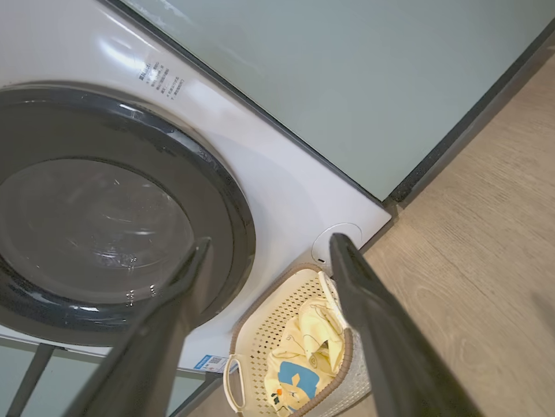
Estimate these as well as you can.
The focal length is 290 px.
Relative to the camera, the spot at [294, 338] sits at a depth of 54.0 cm.
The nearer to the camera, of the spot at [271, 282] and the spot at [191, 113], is the spot at [191, 113].
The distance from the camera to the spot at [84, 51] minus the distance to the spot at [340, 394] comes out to -11.0 cm.
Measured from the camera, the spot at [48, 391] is 60.7 cm away.
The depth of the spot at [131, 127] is 32.2 cm.
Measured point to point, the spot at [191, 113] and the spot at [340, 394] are 44.7 cm apart.
